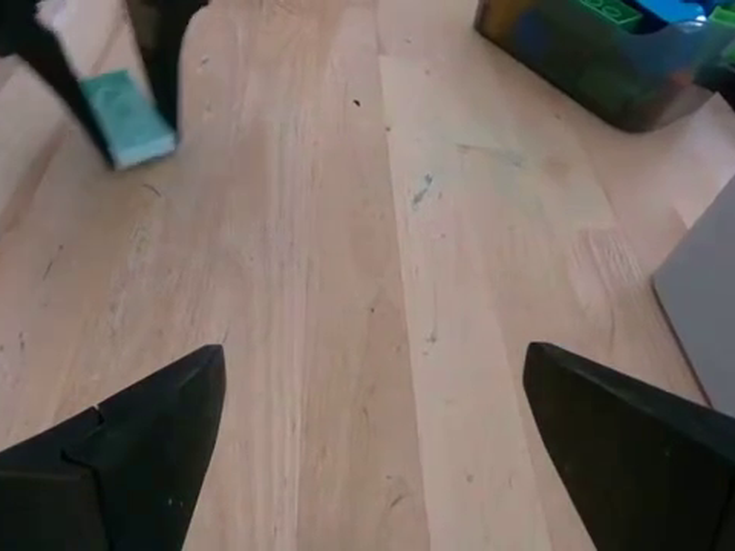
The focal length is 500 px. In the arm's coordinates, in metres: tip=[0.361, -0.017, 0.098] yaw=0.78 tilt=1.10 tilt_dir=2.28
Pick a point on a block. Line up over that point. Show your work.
Block: pixel (127, 120)
Going straight down, the gripper lands at: (320, 502)
Gap right in the picture ≈ -0.103 m
Gap up in the picture ≈ 0.164 m
Picture right, in the arm's axes = (cos(yaw), sin(yaw)) = (cos(0.78), sin(0.78)) = (0.711, 0.703)
Picture up, in the arm's axes = (-sin(yaw), cos(yaw)) = (-0.703, 0.711)
Move = gap right × picture right + gap up × picture up = -0.103 × (0.711, 0.703) + 0.164 × (-0.703, 0.711) = (-0.189, 0.044) m
Goal = tip + move = (0.361, -0.017) + (-0.189, 0.044) = (0.172, 0.027) m
Length of the move = √((-0.189)² + 0.044²) = 0.194 m
Lined up already (within 0.02 m)? 0.194 ≥ 0.02, so no
